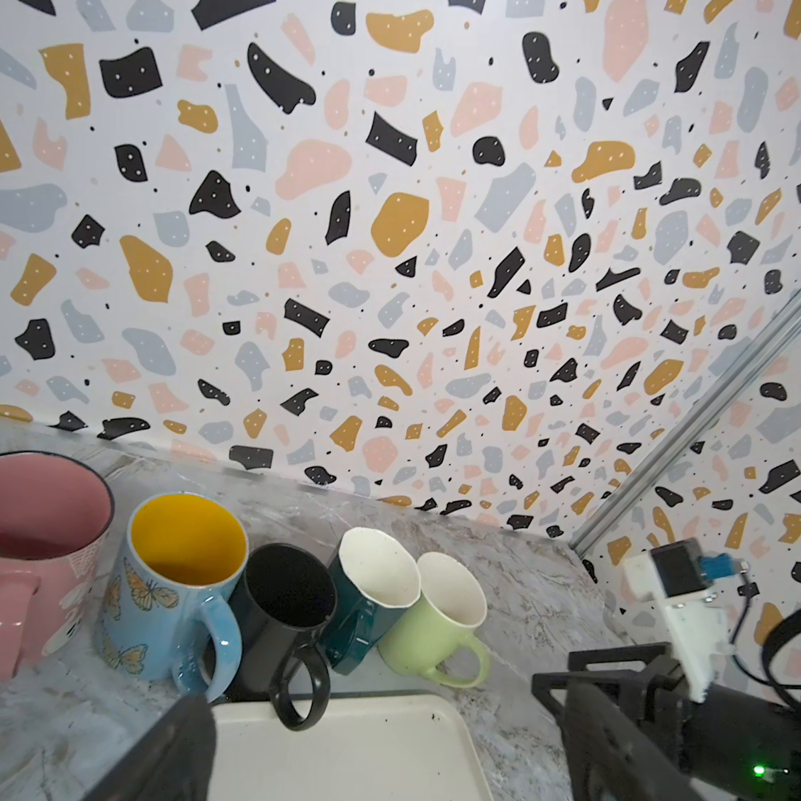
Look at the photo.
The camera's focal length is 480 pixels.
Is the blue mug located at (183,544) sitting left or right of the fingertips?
left

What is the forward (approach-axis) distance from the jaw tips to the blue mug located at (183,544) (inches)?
9.8 inches

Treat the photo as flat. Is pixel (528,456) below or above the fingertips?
above

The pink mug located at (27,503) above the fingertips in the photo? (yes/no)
yes

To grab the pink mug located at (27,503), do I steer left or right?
left

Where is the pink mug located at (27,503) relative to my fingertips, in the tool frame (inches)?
9.7 inches left, then 3.6 inches down, then 8.7 inches forward

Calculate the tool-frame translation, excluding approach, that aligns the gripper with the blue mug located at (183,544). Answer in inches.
6.4 inches left, then 5.8 inches down

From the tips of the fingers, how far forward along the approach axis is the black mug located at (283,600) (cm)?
26.4 centimeters

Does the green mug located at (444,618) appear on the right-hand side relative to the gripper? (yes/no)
yes

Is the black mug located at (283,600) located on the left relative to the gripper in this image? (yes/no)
yes

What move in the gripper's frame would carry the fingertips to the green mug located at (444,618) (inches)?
2.1 inches right, then 9.4 inches down, then 10.3 inches forward

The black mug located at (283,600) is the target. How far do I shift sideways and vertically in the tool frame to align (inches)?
3.6 inches left, then 8.6 inches down

